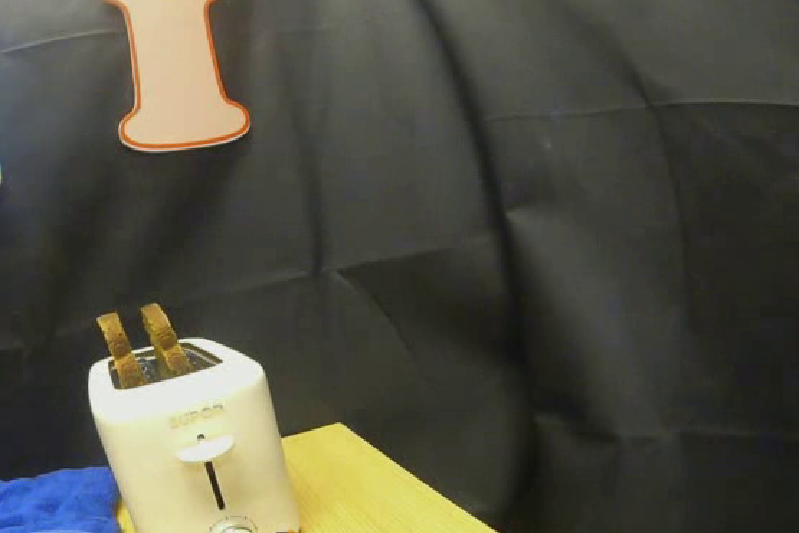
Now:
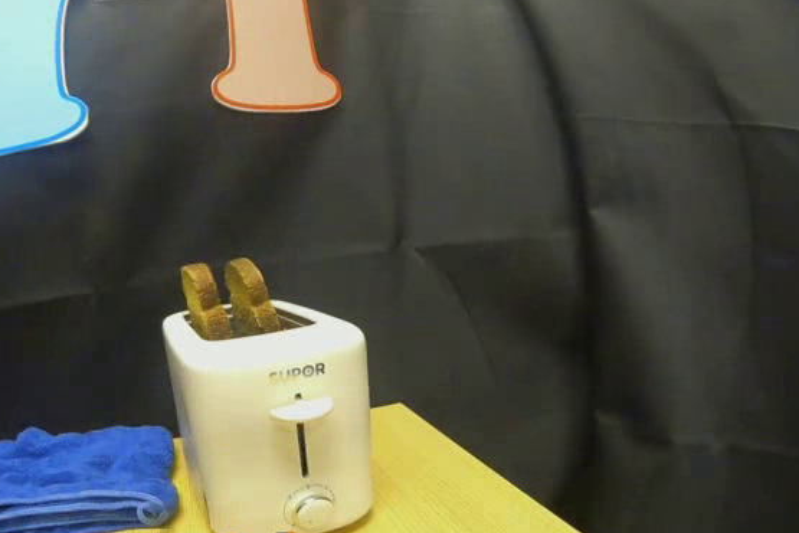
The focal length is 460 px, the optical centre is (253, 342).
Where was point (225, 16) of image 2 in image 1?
[128, 56]
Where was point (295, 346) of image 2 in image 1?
[198, 388]
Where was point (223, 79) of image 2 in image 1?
[130, 122]
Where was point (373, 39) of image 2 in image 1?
[279, 62]
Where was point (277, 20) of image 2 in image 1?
[181, 54]
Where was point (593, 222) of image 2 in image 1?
[512, 225]
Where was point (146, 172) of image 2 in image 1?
[62, 221]
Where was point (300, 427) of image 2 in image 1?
[208, 465]
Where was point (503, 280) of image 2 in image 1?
[426, 292]
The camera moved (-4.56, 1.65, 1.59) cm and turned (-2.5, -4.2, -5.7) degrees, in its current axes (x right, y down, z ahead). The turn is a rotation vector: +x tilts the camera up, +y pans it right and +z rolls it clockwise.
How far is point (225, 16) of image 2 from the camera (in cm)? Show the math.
Match in image 1: (128, 56)
Lens distortion: too large to triangulate
Estimated depth ≈ 42.7 cm
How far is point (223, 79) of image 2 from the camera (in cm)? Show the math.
Match in image 1: (130, 122)
Lens distortion: too large to triangulate
Estimated depth ≈ 45.2 cm
